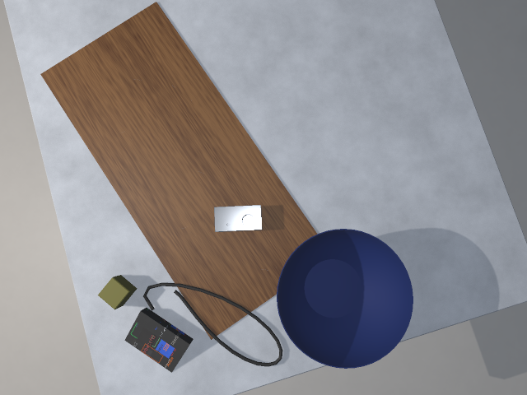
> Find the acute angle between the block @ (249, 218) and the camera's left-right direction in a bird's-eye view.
3°.
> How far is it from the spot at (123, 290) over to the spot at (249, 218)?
20 cm.
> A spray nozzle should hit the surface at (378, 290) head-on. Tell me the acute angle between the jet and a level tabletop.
38°.
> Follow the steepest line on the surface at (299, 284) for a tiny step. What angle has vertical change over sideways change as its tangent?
48°.
